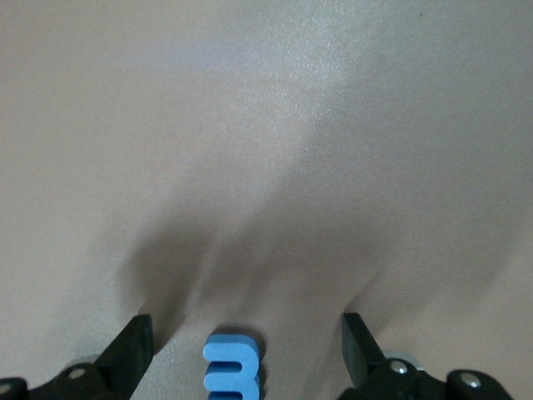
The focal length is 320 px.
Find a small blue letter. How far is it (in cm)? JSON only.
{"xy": [231, 378], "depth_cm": 13.8}
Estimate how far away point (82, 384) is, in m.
0.098
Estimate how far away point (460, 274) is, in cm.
14.1
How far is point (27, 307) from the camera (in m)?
0.146
